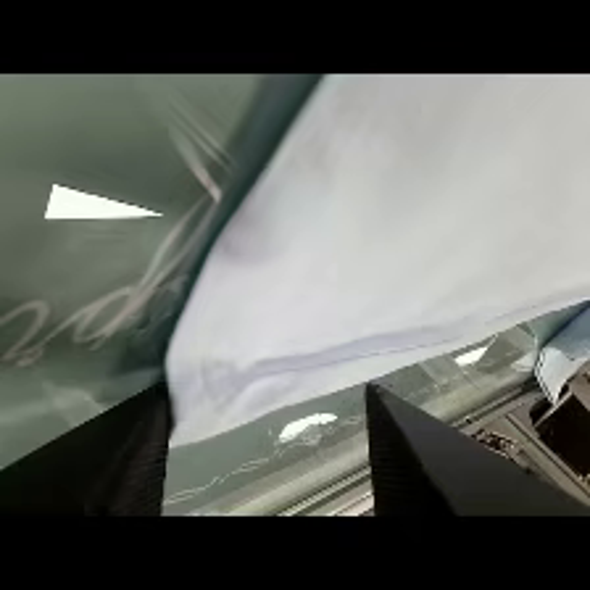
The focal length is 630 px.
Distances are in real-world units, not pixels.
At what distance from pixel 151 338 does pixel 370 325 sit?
105mm

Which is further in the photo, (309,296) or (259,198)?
(309,296)

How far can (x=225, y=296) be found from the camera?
0.170 metres

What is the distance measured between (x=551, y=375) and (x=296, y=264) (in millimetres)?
431

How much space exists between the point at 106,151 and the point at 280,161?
43mm

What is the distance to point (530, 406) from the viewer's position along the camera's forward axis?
0.553 meters

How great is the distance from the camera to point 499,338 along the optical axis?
1.214 feet

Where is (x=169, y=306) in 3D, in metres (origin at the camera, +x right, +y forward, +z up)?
(-0.026, 0.158, 0.000)

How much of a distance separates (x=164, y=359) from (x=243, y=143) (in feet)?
0.221

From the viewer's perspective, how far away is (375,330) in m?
0.250

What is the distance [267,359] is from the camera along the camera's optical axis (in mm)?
212

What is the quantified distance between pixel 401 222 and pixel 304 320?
0.044 m

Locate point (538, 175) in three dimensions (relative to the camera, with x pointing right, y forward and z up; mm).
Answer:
(99, 238, 49)

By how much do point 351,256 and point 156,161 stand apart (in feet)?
0.284

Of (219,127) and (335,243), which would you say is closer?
(219,127)

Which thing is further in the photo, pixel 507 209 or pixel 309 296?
pixel 507 209

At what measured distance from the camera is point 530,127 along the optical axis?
20.7 cm

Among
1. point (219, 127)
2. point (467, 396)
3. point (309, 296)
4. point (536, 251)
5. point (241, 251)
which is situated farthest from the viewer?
point (467, 396)

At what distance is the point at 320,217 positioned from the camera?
17.0 cm

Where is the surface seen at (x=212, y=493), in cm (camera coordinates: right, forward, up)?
(-2.8, 27.9, -8.3)

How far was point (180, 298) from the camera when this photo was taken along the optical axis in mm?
159

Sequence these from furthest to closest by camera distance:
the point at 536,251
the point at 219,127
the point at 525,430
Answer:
the point at 525,430, the point at 536,251, the point at 219,127

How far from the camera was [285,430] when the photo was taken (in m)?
0.276
